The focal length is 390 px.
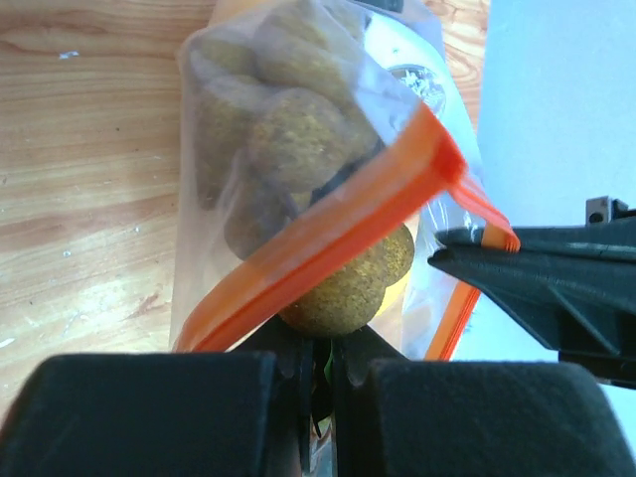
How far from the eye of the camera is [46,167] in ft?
0.65

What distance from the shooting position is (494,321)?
2.371ft

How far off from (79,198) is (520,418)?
0.24 metres

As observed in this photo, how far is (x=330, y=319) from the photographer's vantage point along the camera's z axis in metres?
0.09

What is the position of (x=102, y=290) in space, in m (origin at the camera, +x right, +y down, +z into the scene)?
(-0.133, 0.029, 0.231)

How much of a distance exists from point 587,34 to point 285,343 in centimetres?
64.0

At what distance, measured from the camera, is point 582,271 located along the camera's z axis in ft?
0.38

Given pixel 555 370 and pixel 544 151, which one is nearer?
pixel 555 370

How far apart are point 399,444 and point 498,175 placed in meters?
0.69

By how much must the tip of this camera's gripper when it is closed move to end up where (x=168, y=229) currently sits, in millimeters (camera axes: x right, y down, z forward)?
(-101, -27, 104)

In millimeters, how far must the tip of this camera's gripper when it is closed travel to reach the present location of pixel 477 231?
60

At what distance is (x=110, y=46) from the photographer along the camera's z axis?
8.13 inches

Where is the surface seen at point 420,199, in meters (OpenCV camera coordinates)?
(0.021, -0.009, 0.083)

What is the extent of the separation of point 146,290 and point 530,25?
62.1 cm

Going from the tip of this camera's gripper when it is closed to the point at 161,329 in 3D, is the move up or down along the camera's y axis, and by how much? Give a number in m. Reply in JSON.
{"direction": "down", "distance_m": 0.042}

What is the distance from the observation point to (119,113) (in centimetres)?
21.7

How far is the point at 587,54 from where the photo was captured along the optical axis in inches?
20.57

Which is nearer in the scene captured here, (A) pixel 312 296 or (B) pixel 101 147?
(A) pixel 312 296

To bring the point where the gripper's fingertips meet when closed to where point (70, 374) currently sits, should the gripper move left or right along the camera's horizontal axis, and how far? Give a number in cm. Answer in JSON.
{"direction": "left", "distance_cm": 2.1}

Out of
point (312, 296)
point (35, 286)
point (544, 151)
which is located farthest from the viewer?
point (544, 151)

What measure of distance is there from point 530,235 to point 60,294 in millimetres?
234

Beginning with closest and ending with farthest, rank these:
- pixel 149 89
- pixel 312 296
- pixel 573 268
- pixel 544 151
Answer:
pixel 312 296 < pixel 573 268 < pixel 149 89 < pixel 544 151

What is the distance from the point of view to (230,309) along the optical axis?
91mm

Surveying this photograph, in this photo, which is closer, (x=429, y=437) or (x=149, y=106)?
(x=429, y=437)

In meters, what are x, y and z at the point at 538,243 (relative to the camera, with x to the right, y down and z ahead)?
(0.066, 0.001, 0.119)

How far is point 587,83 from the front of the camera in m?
0.53

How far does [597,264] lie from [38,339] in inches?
10.33
